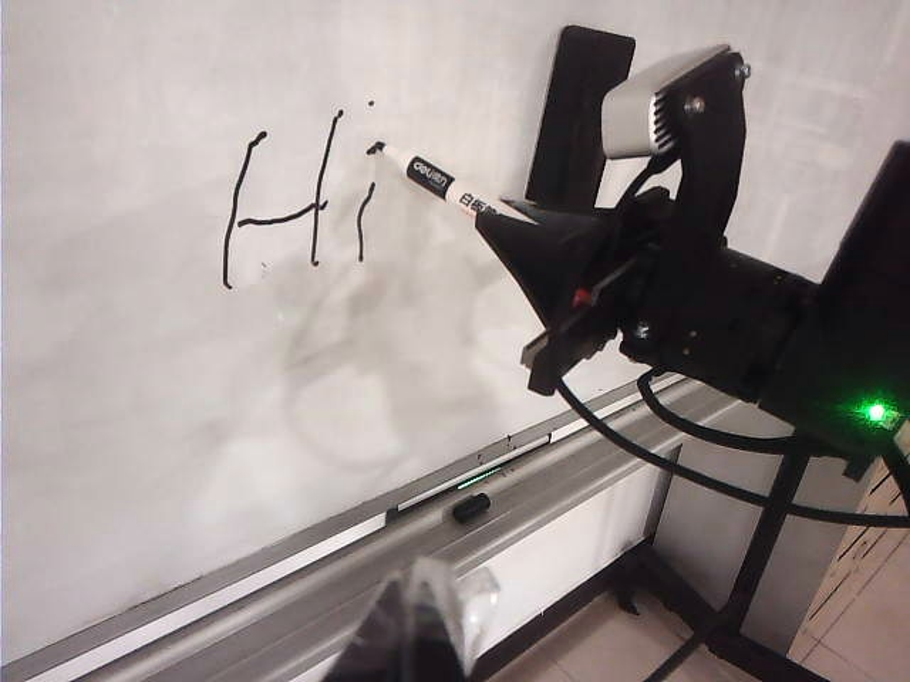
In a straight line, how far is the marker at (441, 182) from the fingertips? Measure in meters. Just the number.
0.273
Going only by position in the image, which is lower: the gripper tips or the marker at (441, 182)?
the gripper tips
